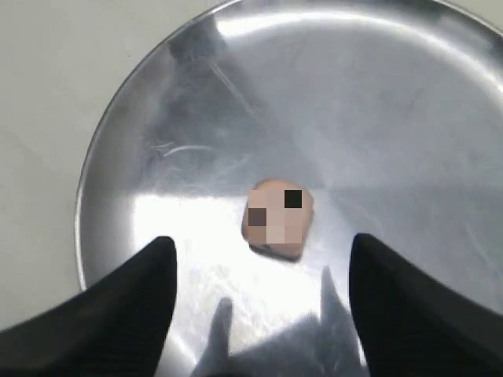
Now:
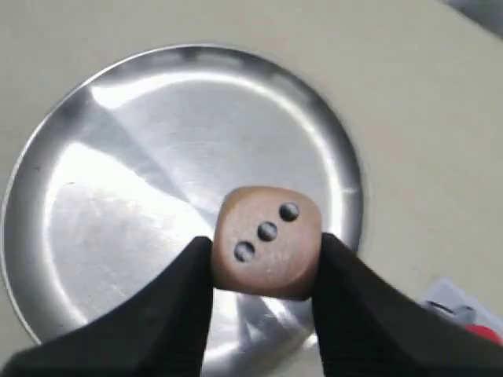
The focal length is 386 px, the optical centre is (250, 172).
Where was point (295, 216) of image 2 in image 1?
moved
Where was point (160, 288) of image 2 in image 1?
on the gripper
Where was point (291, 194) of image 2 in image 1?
moved
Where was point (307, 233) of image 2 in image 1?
moved
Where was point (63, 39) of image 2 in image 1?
out of view
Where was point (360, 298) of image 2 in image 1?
on the gripper
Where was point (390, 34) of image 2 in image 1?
out of view
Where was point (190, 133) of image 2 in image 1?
[314, 92]
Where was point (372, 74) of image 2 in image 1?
out of view
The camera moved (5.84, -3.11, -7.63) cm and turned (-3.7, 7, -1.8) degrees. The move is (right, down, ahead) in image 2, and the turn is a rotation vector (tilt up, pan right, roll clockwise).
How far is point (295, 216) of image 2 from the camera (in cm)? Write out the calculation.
Same point in image 1: it moved, so can't triangulate
Estimated depth: about 10.8 cm
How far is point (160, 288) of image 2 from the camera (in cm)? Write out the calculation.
Same point in image 1: it moves with the camera, so can't triangulate
Estimated depth: about 8.3 cm
